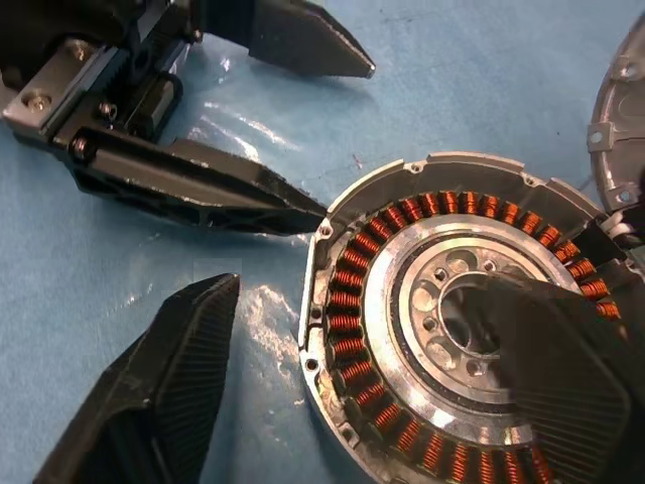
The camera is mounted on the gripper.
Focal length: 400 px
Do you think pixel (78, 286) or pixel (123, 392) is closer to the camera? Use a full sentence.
Comparing pixel (78, 286) with pixel (123, 392), the nearer to the camera is pixel (123, 392).

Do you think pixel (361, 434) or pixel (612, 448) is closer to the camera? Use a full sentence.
Comparing pixel (361, 434) with pixel (612, 448), the nearer to the camera is pixel (612, 448).

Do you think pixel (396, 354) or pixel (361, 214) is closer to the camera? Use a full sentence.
Comparing pixel (396, 354) with pixel (361, 214), the nearer to the camera is pixel (396, 354).

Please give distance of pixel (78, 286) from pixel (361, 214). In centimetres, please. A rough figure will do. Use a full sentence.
Measured point to point, pixel (78, 286) and pixel (361, 214) are 9 cm apart.

